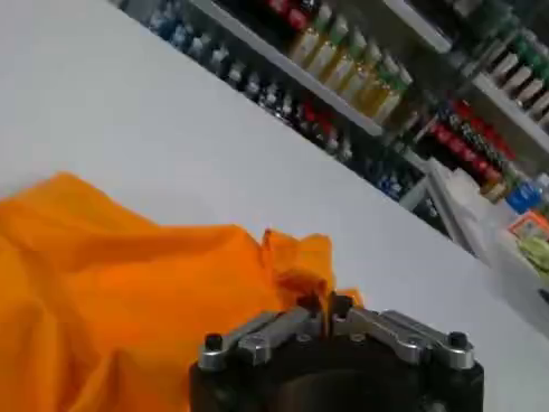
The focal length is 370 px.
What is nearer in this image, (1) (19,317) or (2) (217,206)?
(1) (19,317)

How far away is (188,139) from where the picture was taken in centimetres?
42.9

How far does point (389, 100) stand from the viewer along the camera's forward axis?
51.68 inches

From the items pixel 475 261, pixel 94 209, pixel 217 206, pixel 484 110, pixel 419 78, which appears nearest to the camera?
pixel 94 209

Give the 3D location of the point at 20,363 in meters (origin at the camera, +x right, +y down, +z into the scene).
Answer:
(-0.126, 0.078, 0.192)

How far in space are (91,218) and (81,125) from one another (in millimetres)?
116

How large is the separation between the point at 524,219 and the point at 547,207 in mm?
536

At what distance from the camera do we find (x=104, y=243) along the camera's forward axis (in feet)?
0.847

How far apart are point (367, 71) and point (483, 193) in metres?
0.748

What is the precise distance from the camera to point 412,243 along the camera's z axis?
0.602 meters

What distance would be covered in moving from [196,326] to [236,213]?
14.6 centimetres

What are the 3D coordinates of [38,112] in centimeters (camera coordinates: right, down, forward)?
(-19.7, -7.8, 32.4)

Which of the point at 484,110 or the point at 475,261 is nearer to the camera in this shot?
the point at 475,261

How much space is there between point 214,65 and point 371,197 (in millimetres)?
894

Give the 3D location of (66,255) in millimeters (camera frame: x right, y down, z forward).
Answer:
(-130, 31, 240)

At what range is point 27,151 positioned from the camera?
0.948 ft

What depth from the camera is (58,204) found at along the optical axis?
26.3cm

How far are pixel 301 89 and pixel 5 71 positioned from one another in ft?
4.103

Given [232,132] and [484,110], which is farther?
[484,110]

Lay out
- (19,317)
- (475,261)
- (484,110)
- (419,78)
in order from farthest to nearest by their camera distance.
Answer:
(484,110)
(419,78)
(475,261)
(19,317)

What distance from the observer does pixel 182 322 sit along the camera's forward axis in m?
0.257

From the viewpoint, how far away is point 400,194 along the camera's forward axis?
1.508 m

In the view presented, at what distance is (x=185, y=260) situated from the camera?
30.0cm
